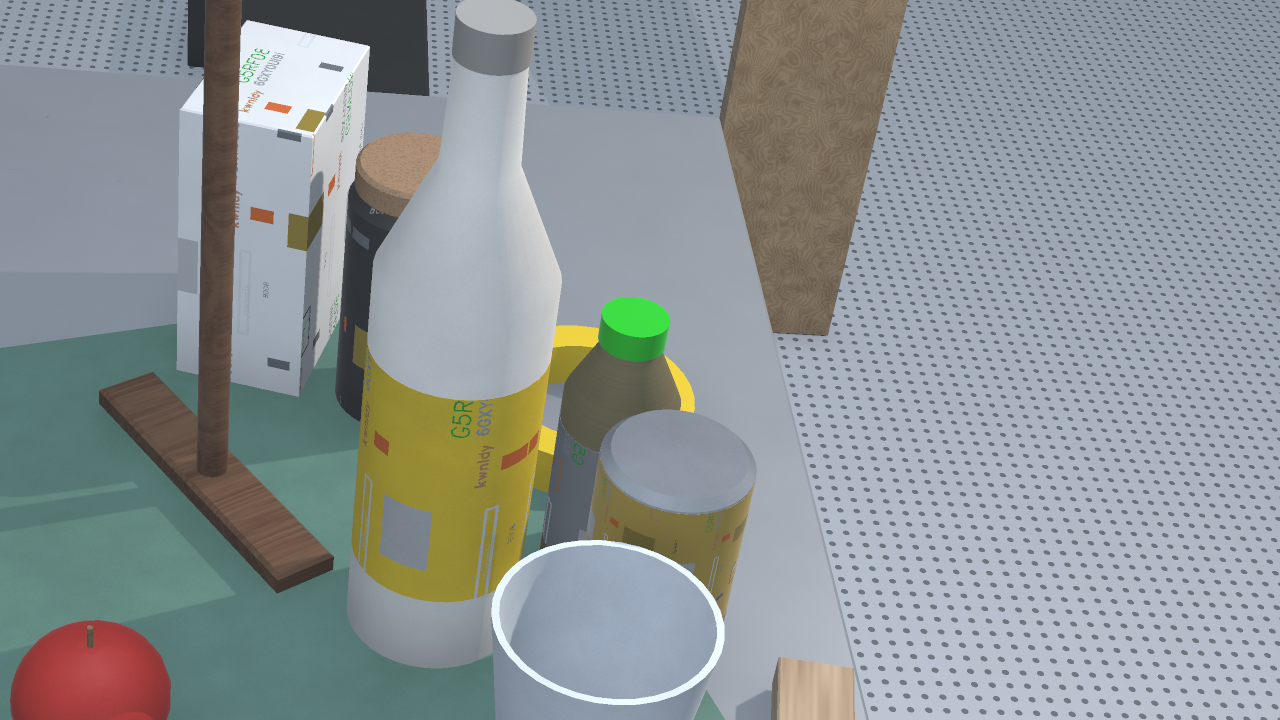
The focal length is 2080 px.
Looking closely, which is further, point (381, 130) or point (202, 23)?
point (202, 23)

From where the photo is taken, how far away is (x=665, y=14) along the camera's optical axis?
3349 mm

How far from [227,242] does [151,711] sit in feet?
0.68

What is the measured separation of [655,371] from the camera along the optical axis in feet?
2.98

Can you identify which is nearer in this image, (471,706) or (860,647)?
(471,706)

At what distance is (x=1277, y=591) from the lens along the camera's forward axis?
2397 millimetres

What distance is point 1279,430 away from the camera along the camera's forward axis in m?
2.66

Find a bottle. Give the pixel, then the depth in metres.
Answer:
(455, 368), 0.817 metres

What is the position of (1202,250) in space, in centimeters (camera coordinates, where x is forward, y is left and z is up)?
(298.9, -80.8, 15.7)

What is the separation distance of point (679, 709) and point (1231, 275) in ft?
7.63

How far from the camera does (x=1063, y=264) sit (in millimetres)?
2906

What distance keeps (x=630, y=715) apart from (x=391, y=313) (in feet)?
0.60

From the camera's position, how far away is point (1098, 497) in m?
2.49

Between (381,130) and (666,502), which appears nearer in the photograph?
(666,502)

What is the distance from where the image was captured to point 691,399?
105.9 centimetres

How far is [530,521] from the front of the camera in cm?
100.3

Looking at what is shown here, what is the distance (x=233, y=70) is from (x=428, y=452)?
0.18 metres

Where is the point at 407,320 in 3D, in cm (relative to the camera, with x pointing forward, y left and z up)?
(81.2, 9.1, 1.5)
